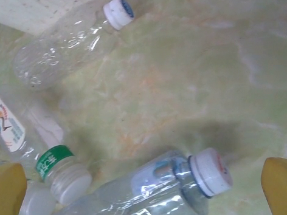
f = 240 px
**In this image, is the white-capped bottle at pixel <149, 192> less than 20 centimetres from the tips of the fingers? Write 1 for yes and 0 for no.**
1

